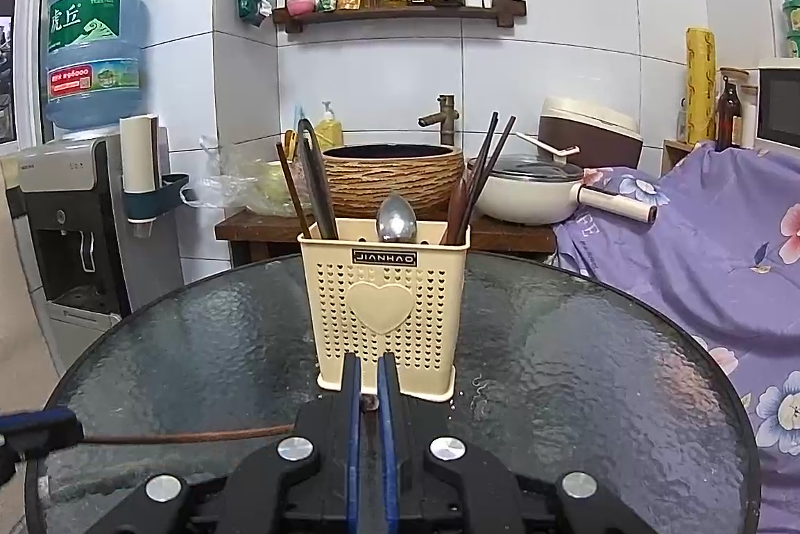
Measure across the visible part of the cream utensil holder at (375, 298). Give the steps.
Physical size: about 13.3 cm
Opposite edges: (309, 297), (459, 314)
Size in the image = sqrt((459 - 309)^2 + (314 - 297)^2) = 151 px
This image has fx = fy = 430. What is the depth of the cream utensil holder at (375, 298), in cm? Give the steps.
Distance from the camera = focal length * physical size / size in the image = 430 * 13.3 / 151 = 37.9 cm
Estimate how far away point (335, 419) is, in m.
0.09
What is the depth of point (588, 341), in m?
0.47
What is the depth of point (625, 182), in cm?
81.5
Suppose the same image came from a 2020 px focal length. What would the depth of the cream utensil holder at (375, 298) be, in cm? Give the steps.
Distance from the camera = focal length * physical size / size in the image = 2020 * 13.3 / 151 = 177.9 cm
